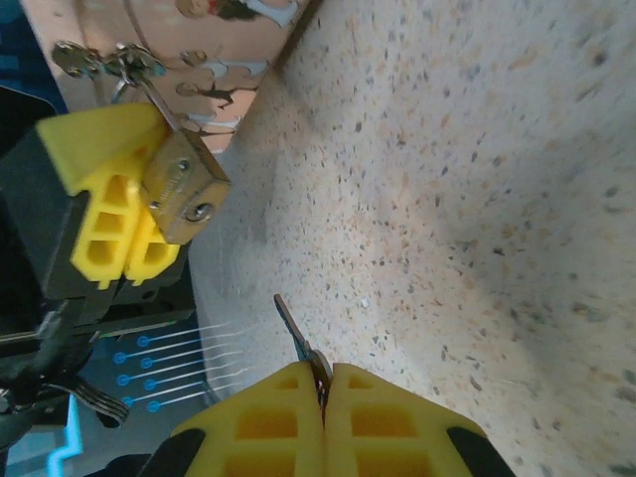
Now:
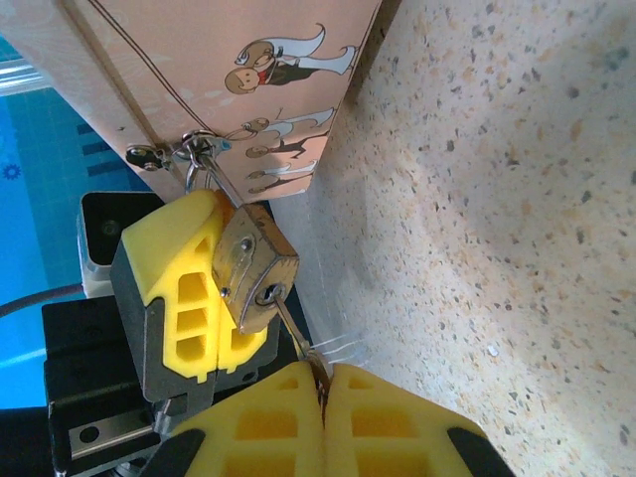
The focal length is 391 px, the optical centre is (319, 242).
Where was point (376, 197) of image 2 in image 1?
[288, 170]
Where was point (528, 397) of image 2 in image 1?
[385, 338]
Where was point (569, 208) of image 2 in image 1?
[434, 179]
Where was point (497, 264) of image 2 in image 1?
[378, 227]
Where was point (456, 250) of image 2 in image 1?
[349, 217]
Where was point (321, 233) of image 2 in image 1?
[228, 207]
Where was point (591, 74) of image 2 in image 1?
[458, 81]
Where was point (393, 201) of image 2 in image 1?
[303, 174]
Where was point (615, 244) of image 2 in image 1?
[457, 206]
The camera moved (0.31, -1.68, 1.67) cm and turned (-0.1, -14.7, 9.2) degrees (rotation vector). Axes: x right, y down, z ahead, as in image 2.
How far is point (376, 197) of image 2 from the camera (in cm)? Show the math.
Same point in image 1: (288, 170)
Lens distortion: small
Without the rotation = (288, 170) rotated by (0.1, 14.7, -9.2) degrees = (377, 166)
Shift in y = 166 − 197 = -31 px
Pixels from centre = 166 − 242 = -76 px
Depth = (focal length × move down − pixels from centre × move ahead) ÷ shift = (391 × (-1.68) − (-76) × 1.67) ÷ (-31) = (-656.88 − (-126.92)) ÷ (-31) = -529.96 ÷ (-31) = 17.1 cm
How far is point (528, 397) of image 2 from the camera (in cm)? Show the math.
Same point in image 1: (385, 338)
Lens distortion: small
Without the rotation = (385, 338) rotated by (0.1, 14.7, -9.2) degrees = (511, 324)
Shift in y = 324 − 397 = -73 px
Pixels from centre = 324 − 242 = 82 px
Depth = (focal length × move down − pixels from centre × move ahead) ÷ shift = (391 × (-1.68) − 82 × 1.67) ÷ (-73) = (-656.88 − 136.94) ÷ (-73) = -793.82 ÷ (-73) = 10.9 cm
